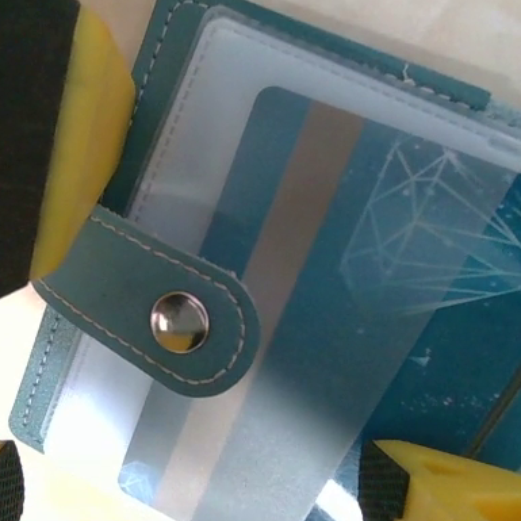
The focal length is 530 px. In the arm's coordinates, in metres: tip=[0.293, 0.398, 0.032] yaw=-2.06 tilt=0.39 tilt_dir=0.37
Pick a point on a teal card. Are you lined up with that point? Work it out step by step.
Teal card: at (405, 274)
Spot straight below the gripper: (211, 430)
Offset right in the picture: about 0.034 m
Offset up in the picture: about 0.035 m
Picture right, in the arm's axes = (cos(yaw), sin(yaw)) = (cos(-2.06), sin(-2.06)) = (-0.470, -0.883)
Picture up, in the arm's axes = (-sin(yaw), cos(yaw)) = (0.883, -0.470)
Move = offset right * picture right + offset up * picture up = 0.034 * (-0.470, -0.883) + 0.035 * (0.883, -0.470) = (0.015, -0.046) m
Target = tip + move = (0.293, 0.398) + (0.015, -0.046) = (0.308, 0.352) m
Length of the move = sqrt(0.015^2 + (-0.046)^2) = 0.048 m
Lined up (within 0.02 m)? 0.048 >= 0.02, so no
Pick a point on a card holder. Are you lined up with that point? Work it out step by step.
Card holder: at (168, 35)
Spot straight below the gripper: (211, 430)
Offset right in the picture: about -0.008 m
Offset up in the picture: about 0.075 m
Picture right, in the arm's axes = (cos(yaw), sin(yaw)) = (cos(-2.06), sin(-2.06)) = (-0.470, -0.883)
Picture up, in the arm's axes = (-sin(yaw), cos(yaw)) = (0.883, -0.470)
Move = offset right * picture right + offset up * picture up = -0.008 * (-0.470, -0.883) + 0.075 * (0.883, -0.470) = (0.070, -0.028) m
Target = tip + move = (0.293, 0.398) + (0.070, -0.028) = (0.363, 0.370) m
Length of the move = sqrt(0.070^2 + (-0.028)^2) = 0.075 m
Lined up (within 0.02 m)? 0.075 >= 0.02, so no
